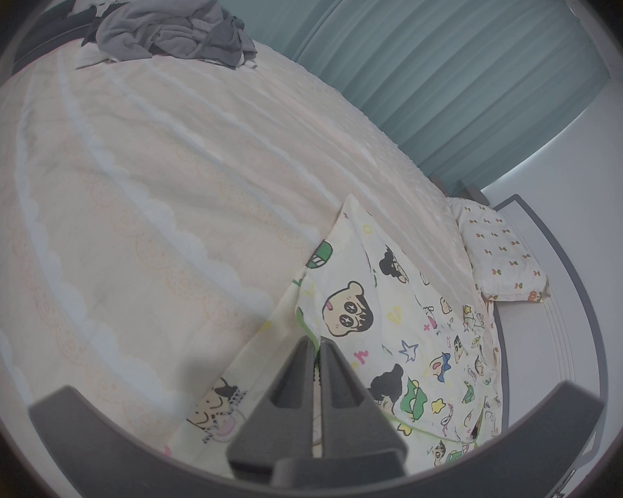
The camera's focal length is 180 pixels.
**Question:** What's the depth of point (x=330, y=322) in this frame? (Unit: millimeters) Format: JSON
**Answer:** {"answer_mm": 119}

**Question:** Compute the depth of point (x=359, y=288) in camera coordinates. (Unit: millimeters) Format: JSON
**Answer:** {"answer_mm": 147}

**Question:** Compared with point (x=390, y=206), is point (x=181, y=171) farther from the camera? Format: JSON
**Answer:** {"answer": false}

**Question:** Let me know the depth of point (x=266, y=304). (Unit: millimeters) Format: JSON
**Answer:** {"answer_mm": 112}

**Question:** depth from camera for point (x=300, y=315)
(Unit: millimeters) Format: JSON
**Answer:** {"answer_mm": 116}

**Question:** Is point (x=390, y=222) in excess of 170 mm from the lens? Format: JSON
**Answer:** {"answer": true}

